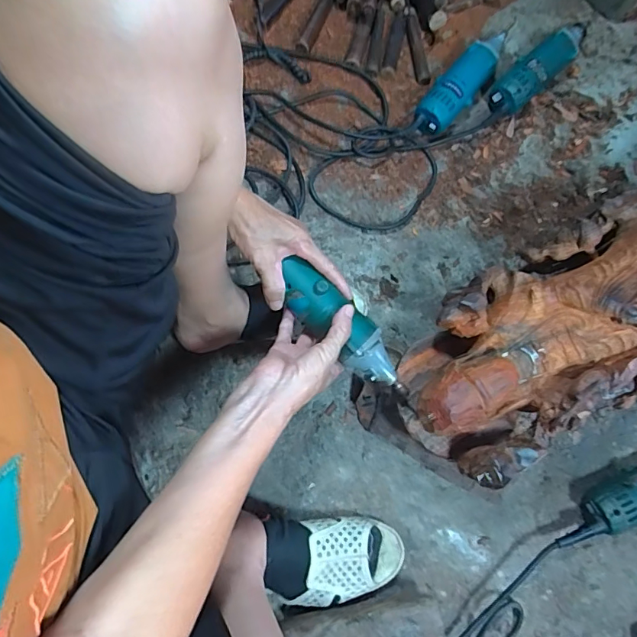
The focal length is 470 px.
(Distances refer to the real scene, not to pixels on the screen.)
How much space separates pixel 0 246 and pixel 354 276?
17.52 inches

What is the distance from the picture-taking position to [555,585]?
55.8 cm

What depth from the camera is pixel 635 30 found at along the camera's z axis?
2.564ft

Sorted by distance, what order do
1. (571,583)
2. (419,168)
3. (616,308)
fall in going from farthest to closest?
(419,168) > (571,583) > (616,308)

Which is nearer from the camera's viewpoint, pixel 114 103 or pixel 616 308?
pixel 114 103

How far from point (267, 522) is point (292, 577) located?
0.218 feet

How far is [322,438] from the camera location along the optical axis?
1.945 feet

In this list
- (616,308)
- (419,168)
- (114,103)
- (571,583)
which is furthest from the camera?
(419,168)

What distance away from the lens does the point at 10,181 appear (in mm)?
237

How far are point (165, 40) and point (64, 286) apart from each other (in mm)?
154

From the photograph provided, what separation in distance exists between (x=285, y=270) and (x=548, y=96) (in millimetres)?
542

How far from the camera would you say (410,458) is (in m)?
0.597

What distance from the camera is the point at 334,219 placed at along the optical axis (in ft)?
2.180

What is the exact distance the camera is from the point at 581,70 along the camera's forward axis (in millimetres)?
745

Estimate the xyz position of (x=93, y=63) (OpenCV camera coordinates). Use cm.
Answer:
(-9.9, -11.3, 20.6)

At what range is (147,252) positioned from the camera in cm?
28.7

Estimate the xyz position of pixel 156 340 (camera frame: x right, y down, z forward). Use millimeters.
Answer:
(-133, 18, 383)

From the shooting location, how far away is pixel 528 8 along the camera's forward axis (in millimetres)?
765

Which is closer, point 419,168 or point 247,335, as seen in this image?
point 247,335

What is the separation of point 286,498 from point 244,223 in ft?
1.106

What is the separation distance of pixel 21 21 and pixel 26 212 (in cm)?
8.9

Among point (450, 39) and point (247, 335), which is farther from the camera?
point (450, 39)

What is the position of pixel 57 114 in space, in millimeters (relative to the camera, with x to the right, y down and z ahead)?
(-122, -95, 219)
